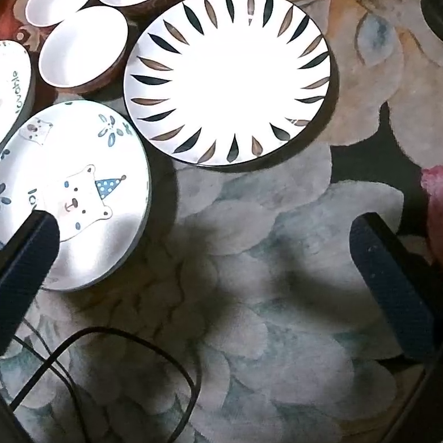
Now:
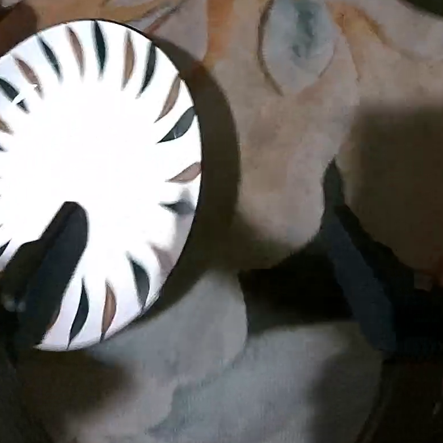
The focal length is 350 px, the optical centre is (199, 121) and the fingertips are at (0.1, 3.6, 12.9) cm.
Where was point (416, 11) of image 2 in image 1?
[442, 42]
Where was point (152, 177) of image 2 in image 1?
[291, 86]
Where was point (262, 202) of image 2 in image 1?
[348, 113]
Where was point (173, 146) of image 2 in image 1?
[309, 71]
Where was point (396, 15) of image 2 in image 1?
[431, 41]
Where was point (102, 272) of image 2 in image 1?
[249, 132]
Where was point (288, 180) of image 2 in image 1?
[361, 106]
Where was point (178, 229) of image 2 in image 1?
[308, 113]
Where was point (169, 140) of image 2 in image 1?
[307, 68]
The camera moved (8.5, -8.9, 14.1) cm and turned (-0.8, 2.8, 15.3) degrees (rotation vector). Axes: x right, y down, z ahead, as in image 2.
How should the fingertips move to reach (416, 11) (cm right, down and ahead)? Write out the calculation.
In image 1: (442, 42)
Lens distortion: too large to triangulate
Depth ≈ 18.3 cm
Right of the camera ≈ 13.8 cm
Down from the camera ≈ -7.0 cm
Offset = (right, down, depth) − fingertips = (13.8, -7.0, 18.3) − (0.1, 3.6, 12.9) = (13.7, -10.6, 5.4) cm
Between the fingers? no
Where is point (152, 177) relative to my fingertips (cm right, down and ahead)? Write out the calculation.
In image 1: (291, 86)
Lens distortion: small
Without the rotation = (291, 86) rotated by (0.8, -2.8, -15.3) degrees = (260, 61)
Shift in y = 61 − 177 = -116 px
Pixels from centre = 61 − 121 = -60 px
Depth = (focal length × move down − pixels from centre × move ahead) ÷ shift = (350 × (-8.9) − (-60) × 14.1) ÷ (-116) = (-3115 − (-846)) ÷ (-116) = -2269 ÷ (-116) = 19.6 cm
Right of the camera = (x − centre x) × depth ÷ focal length = (152 − 199) × 19.6 ÷ 350 = -2.6 cm
Down from the camera = (y − centre y) × depth ÷ focal length = (177 − 121) × 19.6 ÷ 350 = 3.1 cm
Offset = (right, down, depth) − fingertips = (-2.6, 3.1, 19.6) − (0.1, 3.6, 12.9) = (-2.7, -0.5, 6.7) cm
Between the fingers? no
